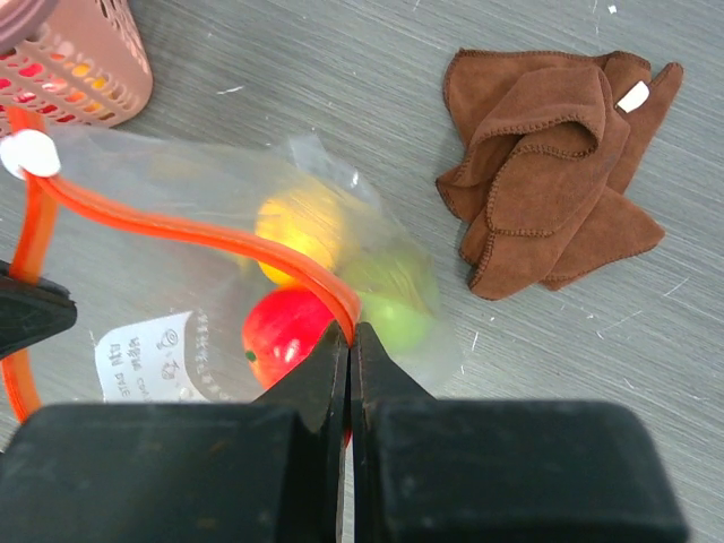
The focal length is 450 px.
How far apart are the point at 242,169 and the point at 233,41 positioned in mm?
120

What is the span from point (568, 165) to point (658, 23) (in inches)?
7.73

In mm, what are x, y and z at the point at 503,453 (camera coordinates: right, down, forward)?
(11, 13, 32)

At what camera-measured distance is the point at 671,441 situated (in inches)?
15.01

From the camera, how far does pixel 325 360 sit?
10.5 centimetres

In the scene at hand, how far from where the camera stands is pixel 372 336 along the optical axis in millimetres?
126

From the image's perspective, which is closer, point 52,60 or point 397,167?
point 52,60

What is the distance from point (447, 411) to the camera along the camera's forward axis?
34mm

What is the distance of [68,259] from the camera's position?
1.272 ft

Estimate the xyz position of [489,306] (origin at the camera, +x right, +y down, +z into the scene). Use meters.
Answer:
(0.116, 0.026, 0.387)

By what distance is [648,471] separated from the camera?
0.104 ft

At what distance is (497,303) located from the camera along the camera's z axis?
15.23 inches

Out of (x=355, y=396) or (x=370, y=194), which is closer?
(x=355, y=396)

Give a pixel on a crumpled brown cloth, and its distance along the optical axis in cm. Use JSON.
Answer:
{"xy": [554, 158], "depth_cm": 33.4}

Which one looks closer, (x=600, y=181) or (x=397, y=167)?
(x=600, y=181)

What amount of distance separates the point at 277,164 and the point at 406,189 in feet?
0.379

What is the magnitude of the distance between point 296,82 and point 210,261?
0.178 meters

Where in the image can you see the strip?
(204, 235)

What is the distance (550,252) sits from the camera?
345 millimetres
